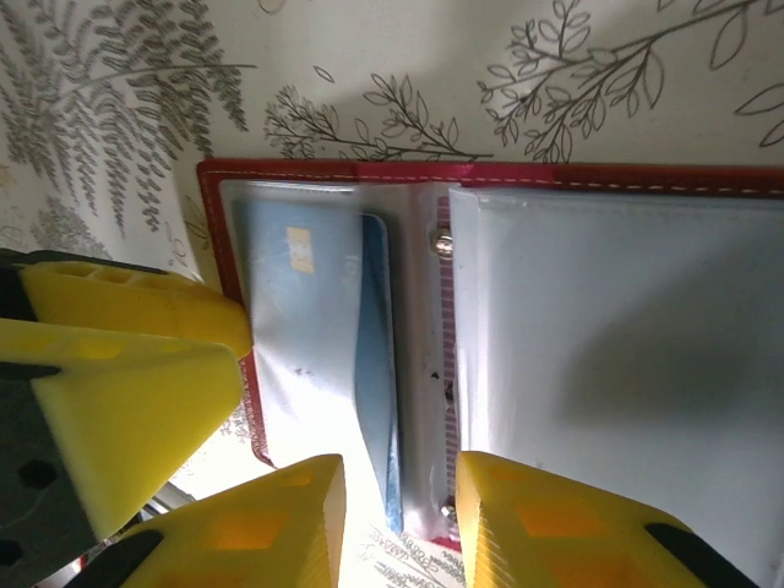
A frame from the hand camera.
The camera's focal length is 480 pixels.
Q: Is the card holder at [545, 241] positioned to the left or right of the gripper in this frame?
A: Right.
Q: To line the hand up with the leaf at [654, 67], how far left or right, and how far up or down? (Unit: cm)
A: 4 cm right and 7 cm up.
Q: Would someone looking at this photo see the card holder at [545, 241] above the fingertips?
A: Yes.
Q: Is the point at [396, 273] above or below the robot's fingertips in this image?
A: Above.
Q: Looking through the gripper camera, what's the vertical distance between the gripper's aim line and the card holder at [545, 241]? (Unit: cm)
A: 4 cm up.
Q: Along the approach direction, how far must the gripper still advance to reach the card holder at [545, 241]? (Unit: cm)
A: 1 cm.
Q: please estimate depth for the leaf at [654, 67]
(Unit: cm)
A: 7 cm.
